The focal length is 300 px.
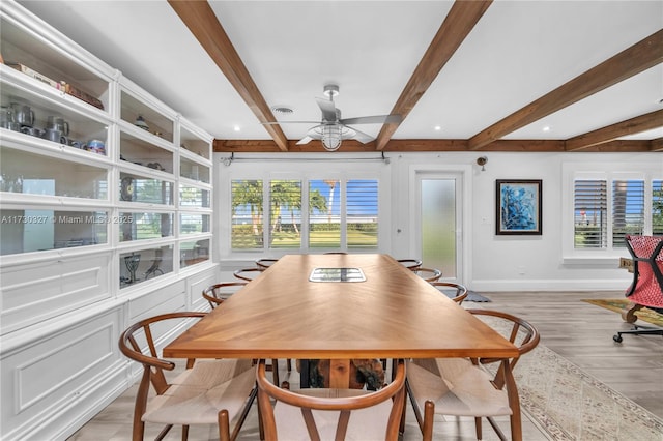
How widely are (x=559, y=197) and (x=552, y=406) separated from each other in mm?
4201

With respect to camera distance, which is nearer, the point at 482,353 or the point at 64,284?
the point at 482,353

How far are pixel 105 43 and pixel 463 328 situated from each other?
291cm

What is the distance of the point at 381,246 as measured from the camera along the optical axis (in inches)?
196

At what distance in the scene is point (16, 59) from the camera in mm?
1699

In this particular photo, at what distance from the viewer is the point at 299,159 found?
16.3 ft

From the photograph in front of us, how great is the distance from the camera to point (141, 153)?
2.70m

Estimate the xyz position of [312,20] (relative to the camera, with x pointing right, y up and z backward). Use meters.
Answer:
(-0.12, 1.28, -1.89)

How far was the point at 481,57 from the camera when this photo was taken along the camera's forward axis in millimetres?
2348

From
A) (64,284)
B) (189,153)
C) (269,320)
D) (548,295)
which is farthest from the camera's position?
(548,295)

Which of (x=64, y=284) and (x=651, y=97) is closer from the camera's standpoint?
(x=64, y=284)

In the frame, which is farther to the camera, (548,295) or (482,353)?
(548,295)

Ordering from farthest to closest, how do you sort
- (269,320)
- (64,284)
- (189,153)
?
(189,153) → (64,284) → (269,320)

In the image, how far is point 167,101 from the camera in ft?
10.8

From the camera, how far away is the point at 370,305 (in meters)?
1.50

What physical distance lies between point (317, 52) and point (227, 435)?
7.89 feet

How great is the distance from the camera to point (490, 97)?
318 centimetres

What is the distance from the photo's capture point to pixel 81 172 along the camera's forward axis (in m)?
2.01

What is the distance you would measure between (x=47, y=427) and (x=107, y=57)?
2.51 metres

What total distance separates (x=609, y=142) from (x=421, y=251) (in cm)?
363

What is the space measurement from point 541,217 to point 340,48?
464 centimetres

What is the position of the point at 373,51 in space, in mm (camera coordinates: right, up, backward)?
(318, 1282, -2240)

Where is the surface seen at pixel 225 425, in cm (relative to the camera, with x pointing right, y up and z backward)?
(-40, -77, -111)
